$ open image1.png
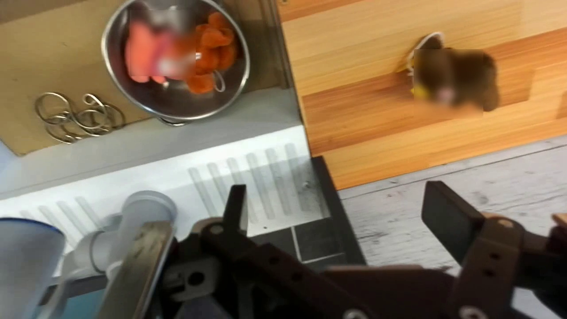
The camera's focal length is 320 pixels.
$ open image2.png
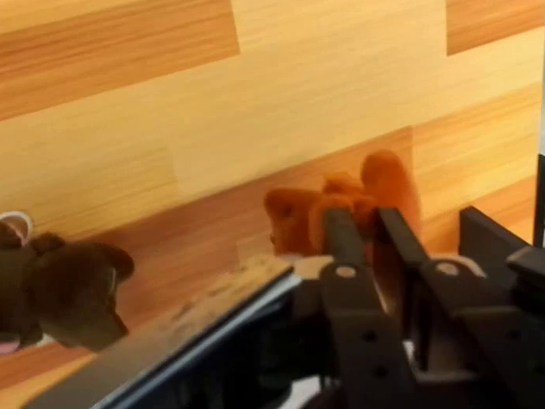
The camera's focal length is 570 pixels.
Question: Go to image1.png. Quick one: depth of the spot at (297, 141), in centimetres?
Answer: 29.1 centimetres

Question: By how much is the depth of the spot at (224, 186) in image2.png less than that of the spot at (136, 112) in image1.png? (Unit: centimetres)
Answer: 9.0 centimetres

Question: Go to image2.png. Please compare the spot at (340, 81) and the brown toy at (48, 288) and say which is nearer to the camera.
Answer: The brown toy at (48, 288)

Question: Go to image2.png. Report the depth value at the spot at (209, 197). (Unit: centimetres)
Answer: 26.4 centimetres

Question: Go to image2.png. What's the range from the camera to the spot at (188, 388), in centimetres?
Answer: 9.9 centimetres

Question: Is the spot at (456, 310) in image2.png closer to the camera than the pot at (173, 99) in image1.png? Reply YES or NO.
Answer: YES

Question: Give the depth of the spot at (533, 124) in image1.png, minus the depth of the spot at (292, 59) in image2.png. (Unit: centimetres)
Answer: 5.3 centimetres

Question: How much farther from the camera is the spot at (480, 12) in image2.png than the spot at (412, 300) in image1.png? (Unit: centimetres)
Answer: 20.0 centimetres

